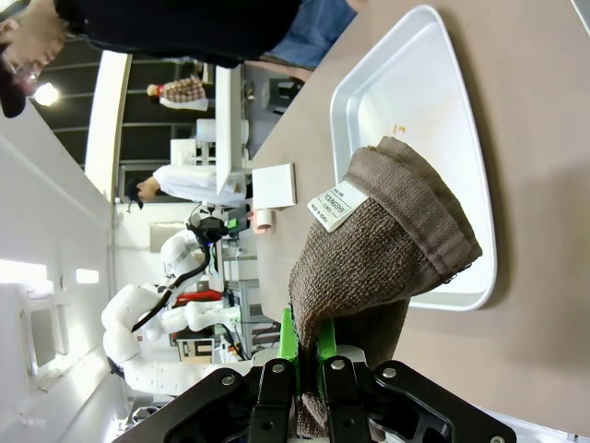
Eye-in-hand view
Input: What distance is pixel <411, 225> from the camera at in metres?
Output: 0.12
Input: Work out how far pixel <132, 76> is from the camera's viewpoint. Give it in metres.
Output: 5.34
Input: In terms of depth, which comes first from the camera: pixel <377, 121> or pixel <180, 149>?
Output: pixel <377, 121>
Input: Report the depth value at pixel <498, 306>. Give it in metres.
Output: 0.29
